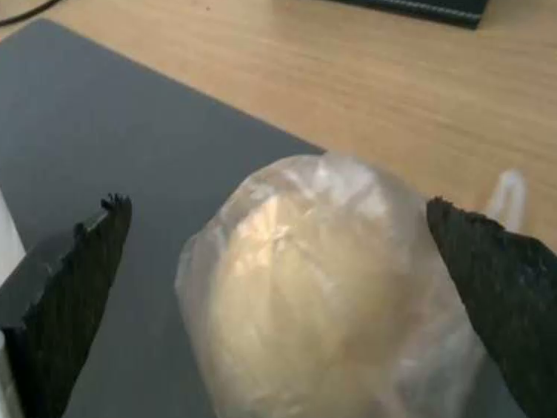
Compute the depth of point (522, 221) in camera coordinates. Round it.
~0.18 m
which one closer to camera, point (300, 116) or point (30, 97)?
point (300, 116)
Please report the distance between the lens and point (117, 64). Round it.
~0.32 m
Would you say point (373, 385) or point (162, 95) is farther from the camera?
point (162, 95)
